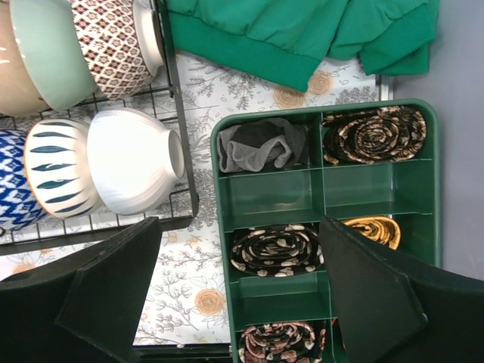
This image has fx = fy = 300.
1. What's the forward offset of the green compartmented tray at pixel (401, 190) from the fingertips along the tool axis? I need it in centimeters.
approximately 15.6 cm
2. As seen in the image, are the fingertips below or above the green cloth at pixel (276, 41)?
below
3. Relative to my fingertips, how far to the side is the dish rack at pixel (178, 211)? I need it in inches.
3.4 in to the left
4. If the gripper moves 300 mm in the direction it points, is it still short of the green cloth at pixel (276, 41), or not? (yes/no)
no
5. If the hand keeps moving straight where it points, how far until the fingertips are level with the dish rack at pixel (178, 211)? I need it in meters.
approximately 0.150 m
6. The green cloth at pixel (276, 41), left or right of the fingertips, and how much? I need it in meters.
0.039 m to the right
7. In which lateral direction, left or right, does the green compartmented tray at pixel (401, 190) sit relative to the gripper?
right
